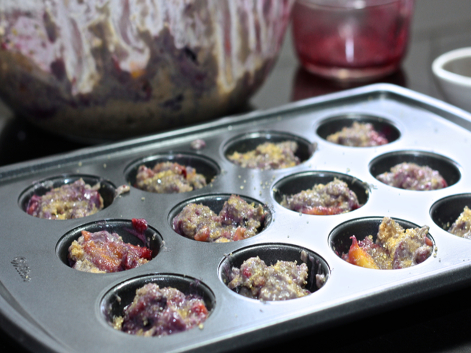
**Question:** wondering how long the muffin tin cup at pixel (163, 280) is
Answer in meters. Tell me briefly.
**Answer:** Maybe 0.066 meters.

**Question:** how long is the reddish fruit piece at pixel (360, 256)
Answer in meters. Tell me briefly.
**Answer:** 0.027 meters.

**Question:** Now find how far the reddish fruit piece at pixel (360, 256) is from the muffin tin cup at pixel (163, 280). Answer in meters. Answer in a sentence.
**Answer:** I get 0.130 meters.

